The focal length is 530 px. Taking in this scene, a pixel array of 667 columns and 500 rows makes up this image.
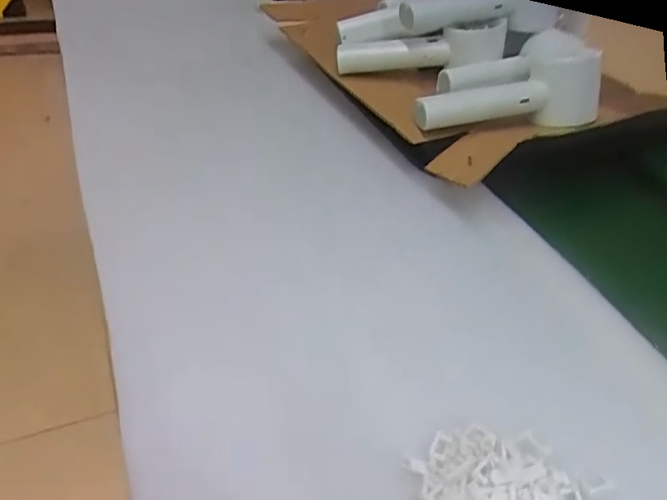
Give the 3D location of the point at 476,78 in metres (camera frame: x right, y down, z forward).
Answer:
(0.137, -0.164, 0.507)

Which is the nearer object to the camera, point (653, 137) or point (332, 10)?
point (653, 137)

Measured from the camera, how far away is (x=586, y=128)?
1.561 ft

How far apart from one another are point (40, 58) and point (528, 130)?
1.49m

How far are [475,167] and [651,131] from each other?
0.738 ft

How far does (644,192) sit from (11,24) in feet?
5.29

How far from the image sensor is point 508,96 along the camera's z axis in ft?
1.54

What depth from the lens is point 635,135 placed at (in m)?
0.53

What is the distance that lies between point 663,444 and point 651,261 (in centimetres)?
33.7

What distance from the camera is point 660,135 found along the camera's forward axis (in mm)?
536

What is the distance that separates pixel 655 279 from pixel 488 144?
35.8cm

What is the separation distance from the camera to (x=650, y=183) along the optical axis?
0.57 m

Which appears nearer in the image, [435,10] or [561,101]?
[561,101]

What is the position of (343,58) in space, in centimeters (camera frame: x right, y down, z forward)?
(1.0, -19.1, 53.0)

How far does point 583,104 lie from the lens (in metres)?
0.47

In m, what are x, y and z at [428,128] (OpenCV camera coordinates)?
(0.083, -0.106, 0.464)

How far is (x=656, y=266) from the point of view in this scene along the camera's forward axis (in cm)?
64.0

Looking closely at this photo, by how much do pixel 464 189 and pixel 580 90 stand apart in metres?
0.14

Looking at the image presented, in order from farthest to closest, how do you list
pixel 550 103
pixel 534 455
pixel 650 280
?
pixel 650 280 > pixel 550 103 > pixel 534 455

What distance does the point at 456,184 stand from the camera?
443mm

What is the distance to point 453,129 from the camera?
1.525 ft

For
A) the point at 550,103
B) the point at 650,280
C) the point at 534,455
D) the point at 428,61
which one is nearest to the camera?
the point at 534,455

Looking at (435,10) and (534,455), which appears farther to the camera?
(435,10)
